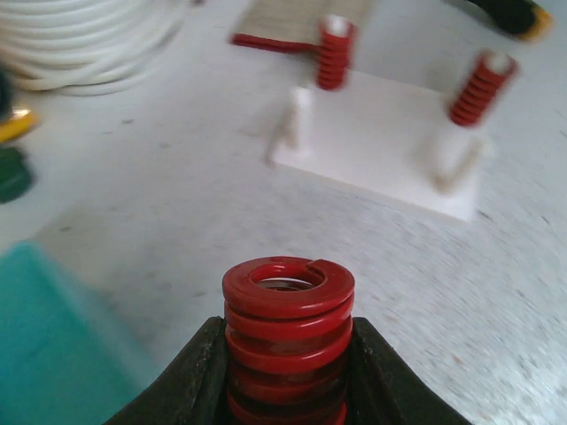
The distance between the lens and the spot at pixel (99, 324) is 0.24 metres.
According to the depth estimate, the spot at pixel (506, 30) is 0.35 metres from the camera.
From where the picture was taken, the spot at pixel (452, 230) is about 0.26 metres away.
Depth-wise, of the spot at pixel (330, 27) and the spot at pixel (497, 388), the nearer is the spot at pixel (497, 388).
